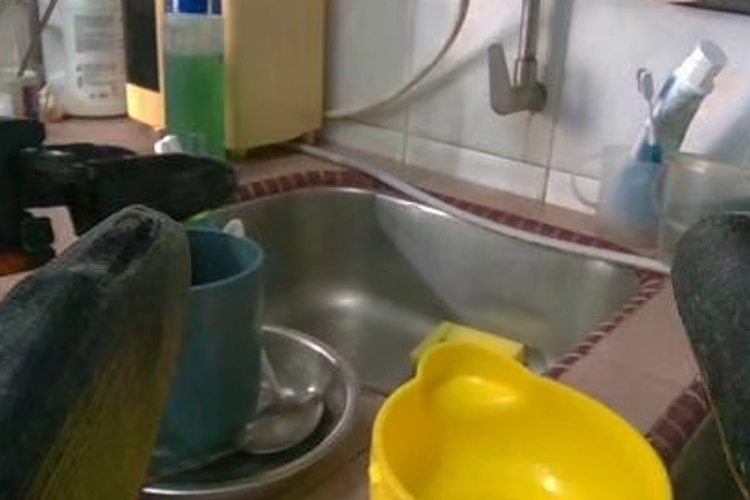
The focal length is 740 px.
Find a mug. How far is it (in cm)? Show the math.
Location: (217, 363)
Opposite edges: (200, 455), (235, 236)
Span in pixels = √((235 − 200)² + (455 − 236)²) = 222 px
True span ≈ 10.6 cm
Depth = focal length × true span / span in pixels = 740 × 10.6 / 222 = 35.3 cm
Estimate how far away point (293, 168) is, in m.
0.855
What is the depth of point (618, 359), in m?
0.475
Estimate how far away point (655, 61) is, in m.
0.686
